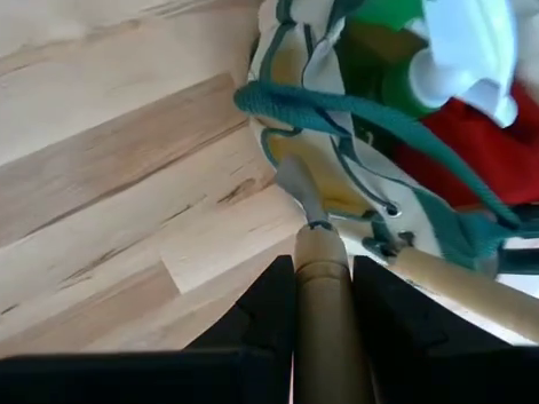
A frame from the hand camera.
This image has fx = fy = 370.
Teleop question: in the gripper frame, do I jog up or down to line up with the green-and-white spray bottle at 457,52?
up
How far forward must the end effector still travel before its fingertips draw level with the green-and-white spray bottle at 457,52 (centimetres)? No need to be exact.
approx. 7 centimetres
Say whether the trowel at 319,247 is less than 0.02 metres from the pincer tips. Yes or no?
yes
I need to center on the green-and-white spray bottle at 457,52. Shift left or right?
right
